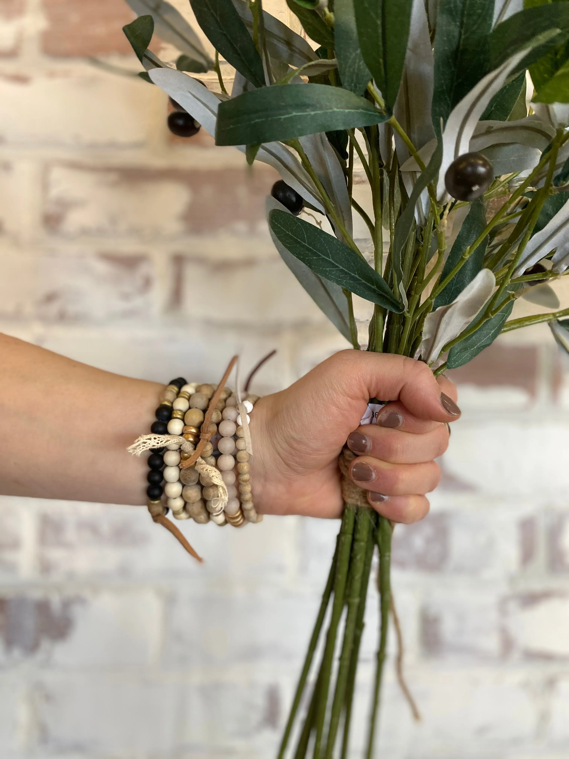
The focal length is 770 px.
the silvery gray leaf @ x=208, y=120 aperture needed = 2.0 cm
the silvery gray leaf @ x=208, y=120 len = 10.5 cm
